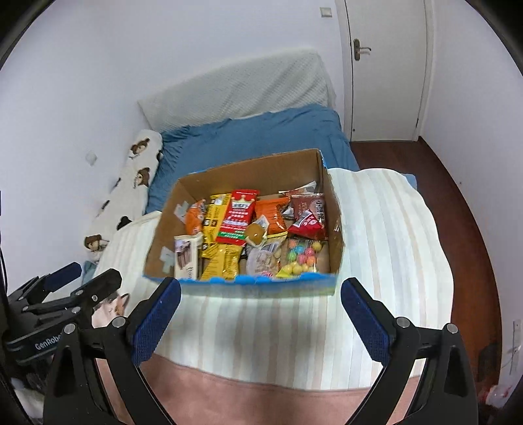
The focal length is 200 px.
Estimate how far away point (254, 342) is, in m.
0.30
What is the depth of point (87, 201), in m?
0.89
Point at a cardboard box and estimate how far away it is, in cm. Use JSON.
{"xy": [282, 171], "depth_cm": 40.7}
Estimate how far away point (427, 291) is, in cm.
23.7
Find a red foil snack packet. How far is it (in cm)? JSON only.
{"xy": [238, 214], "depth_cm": 41.1}
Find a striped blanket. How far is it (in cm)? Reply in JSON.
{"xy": [293, 343], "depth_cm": 28.5}
